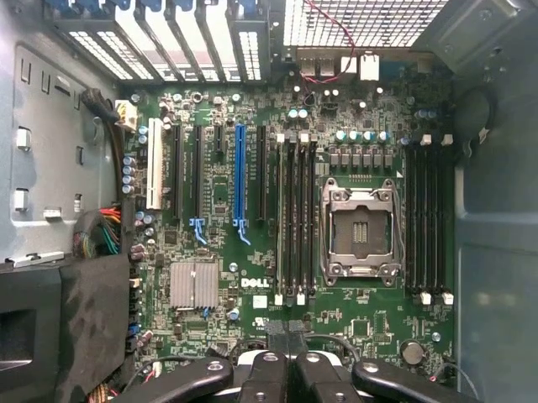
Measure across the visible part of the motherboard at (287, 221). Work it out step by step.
True size ≈ 30.5 cm
Edges: (135, 222), (452, 220)
Apparent size = √((452 − 135)² + (222 − 220)²) = 317 px
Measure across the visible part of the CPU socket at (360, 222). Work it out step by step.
True size ≈ 8.4 cm
Edges: (360, 188), (360, 276)
Apparent size = 276 − 188 = 88 px
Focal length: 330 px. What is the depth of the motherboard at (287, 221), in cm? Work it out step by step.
Depth = focal length × true size ÷ apparent size = 330 × 30.5 ÷ 317 = 31.8 cm
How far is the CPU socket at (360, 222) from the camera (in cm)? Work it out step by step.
Depth = focal length × true size ÷ apparent size = 330 × 8.4 ÷ 88 = 31.5 cm
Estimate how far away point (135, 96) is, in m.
0.328
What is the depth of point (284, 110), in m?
0.326
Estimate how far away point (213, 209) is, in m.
0.324
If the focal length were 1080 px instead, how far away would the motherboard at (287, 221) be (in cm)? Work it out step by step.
Depth = focal length × true size ÷ apparent size = 1080 × 30.5 ÷ 317 = 103.9 cm
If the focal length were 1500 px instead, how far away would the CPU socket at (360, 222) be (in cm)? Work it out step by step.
Depth = focal length × true size ÷ apparent size = 1500 × 8.4 ÷ 88 = 143.2 cm
